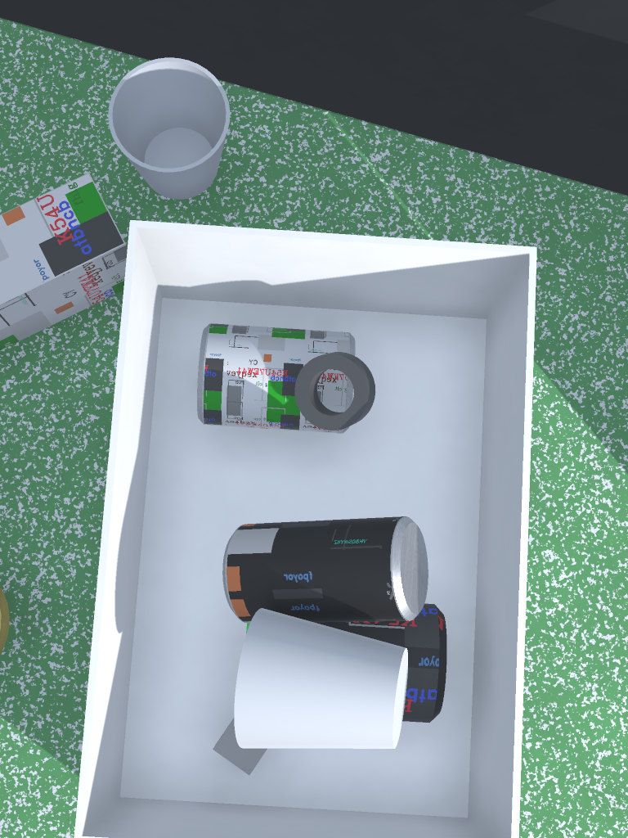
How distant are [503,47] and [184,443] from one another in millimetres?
624

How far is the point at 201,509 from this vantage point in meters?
0.910

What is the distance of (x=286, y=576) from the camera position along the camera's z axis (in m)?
0.772

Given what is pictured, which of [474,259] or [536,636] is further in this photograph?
[536,636]

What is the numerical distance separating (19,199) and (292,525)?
36.0 cm

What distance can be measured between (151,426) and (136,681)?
18.8cm

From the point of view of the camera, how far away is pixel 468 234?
95.5 cm

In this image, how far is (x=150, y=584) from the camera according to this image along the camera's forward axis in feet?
2.952

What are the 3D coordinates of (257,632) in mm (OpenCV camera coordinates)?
(-34, 129, 738)

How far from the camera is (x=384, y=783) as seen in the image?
0.880 meters

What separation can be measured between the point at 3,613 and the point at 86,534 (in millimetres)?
82

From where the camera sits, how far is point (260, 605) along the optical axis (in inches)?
30.88

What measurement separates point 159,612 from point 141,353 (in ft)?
0.644

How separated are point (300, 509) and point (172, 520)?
0.316 feet

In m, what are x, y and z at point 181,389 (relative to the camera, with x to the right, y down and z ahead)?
(-0.101, -0.022, 0.925)

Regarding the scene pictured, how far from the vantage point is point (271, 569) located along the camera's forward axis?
77.6 centimetres

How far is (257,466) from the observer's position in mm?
917

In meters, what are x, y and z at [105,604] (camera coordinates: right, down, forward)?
(-0.127, 0.113, 0.741)

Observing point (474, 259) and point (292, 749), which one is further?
point (292, 749)

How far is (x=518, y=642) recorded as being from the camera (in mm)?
734
